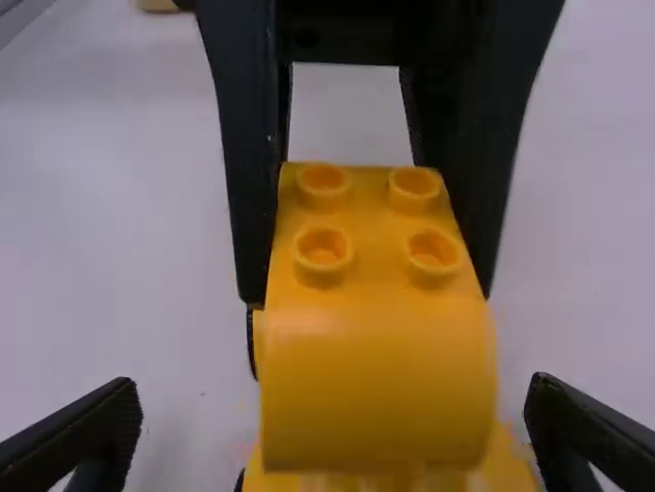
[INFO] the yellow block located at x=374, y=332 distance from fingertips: 49 millimeters
